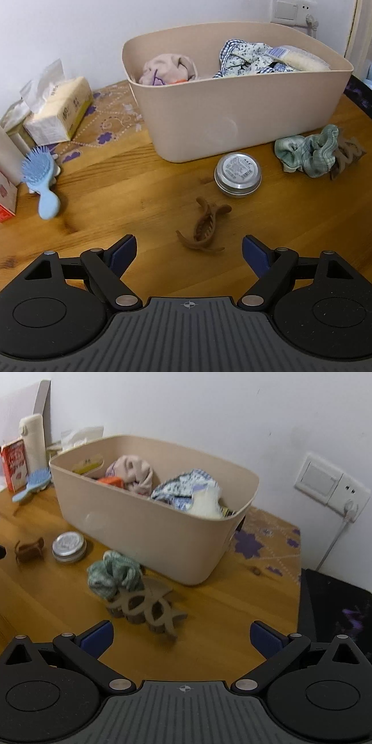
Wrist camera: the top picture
Using depth, how far is the tan openwork hair clip at 346,155 from the green scrunchie at 309,150?
A) 9.0 cm B) 4.0 cm C) 2.7 cm D) 6.0 cm
D
Find the depth of the tan openwork hair clip at 346,155.
A) 32.0 cm B) 45.8 cm C) 22.4 cm D) 65.4 cm
C
depth of the surface at 265,24
A) 52.0 cm B) 28.6 cm
B
What's the z-distance of the surface at 196,293 from the camera?
A) 11.3 cm B) 29.9 cm C) 18.4 cm D) 7.0 cm
C
